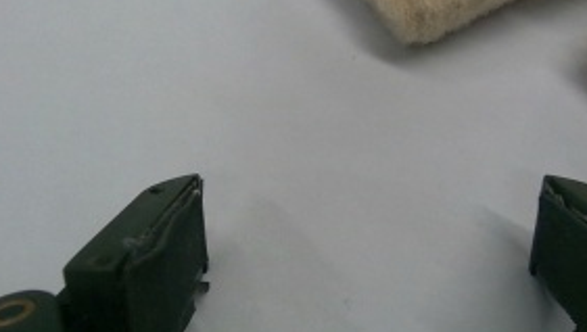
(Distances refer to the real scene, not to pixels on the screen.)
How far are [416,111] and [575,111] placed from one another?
0.045 metres

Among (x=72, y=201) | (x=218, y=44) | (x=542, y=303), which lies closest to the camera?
(x=542, y=303)

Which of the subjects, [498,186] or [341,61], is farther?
[341,61]

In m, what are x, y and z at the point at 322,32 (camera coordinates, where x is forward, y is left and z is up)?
(0.142, -0.009, 0.042)

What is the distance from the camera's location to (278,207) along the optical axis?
112 millimetres

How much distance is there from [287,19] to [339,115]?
4.1cm

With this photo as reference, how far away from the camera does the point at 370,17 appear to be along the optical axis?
0.472ft

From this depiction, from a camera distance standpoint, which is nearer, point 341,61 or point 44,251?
point 44,251

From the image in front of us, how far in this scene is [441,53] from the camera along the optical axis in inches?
5.30

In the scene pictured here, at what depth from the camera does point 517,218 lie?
10.6 centimetres

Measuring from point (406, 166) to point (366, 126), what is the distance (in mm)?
16

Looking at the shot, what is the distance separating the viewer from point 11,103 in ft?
0.439

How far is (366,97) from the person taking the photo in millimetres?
128

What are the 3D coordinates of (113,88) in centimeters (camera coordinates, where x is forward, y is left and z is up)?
(13.5, 5.1, 2.2)

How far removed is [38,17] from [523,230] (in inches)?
6.20

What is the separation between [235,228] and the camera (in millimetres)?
110

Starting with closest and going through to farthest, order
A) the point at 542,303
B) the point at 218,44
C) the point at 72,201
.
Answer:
the point at 542,303 → the point at 72,201 → the point at 218,44

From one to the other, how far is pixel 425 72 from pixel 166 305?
3.82 inches

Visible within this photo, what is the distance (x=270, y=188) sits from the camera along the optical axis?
115 mm

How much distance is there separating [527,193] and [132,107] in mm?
108

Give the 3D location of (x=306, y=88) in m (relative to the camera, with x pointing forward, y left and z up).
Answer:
(0.131, -0.004, 0.022)

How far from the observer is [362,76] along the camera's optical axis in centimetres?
13.2
